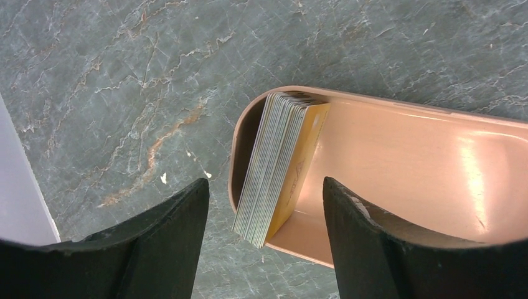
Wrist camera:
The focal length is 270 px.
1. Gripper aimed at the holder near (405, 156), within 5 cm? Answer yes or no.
no
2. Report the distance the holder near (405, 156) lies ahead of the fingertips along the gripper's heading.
The holder near (405, 156): 2 cm.
